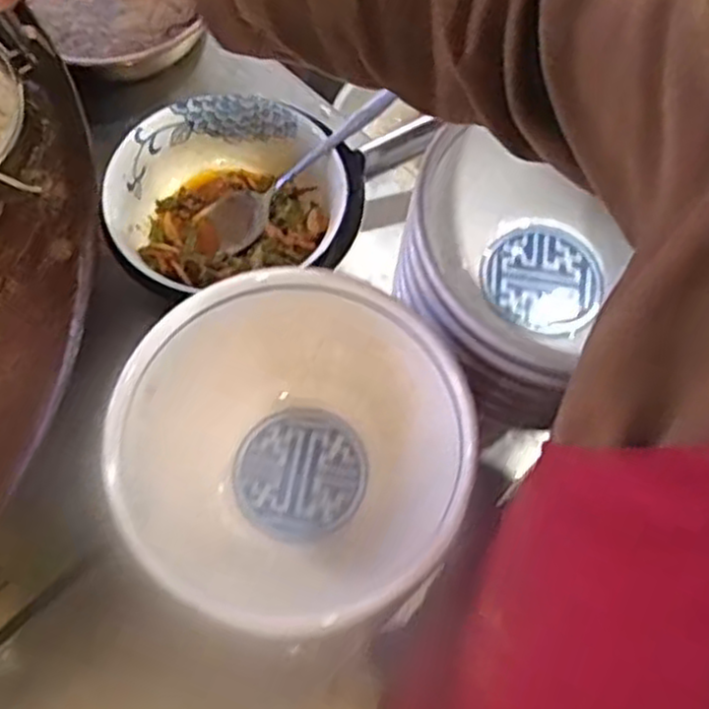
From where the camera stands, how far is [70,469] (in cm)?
55.7

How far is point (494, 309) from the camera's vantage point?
503 mm

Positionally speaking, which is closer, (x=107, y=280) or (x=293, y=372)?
(x=293, y=372)

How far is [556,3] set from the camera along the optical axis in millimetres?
307

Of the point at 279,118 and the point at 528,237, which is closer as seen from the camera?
the point at 528,237

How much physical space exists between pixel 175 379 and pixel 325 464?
0.352 feet

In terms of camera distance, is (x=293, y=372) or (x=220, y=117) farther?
(x=220, y=117)

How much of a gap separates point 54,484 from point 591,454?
1.345 ft

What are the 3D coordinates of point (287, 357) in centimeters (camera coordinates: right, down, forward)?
(-4.3, 0.2, 47.5)

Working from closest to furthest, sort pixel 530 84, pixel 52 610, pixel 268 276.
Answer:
pixel 530 84 < pixel 268 276 < pixel 52 610

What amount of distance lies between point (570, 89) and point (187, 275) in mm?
381

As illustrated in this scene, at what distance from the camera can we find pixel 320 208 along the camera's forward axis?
678 mm

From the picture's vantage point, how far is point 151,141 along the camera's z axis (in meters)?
0.648

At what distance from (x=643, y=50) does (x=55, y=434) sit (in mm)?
466

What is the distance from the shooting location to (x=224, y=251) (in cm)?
64.8

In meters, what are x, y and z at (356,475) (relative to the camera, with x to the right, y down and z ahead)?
(0.001, 0.075, 0.467)

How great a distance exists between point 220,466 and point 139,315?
0.181 metres

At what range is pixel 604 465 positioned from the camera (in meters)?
0.282

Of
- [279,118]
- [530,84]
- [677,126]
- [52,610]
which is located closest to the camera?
[677,126]

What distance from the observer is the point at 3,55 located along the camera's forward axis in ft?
1.902

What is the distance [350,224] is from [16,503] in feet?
1.102

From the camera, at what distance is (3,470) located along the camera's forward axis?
54.2 centimetres

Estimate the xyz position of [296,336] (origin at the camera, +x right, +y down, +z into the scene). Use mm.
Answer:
(-36, -11, 472)
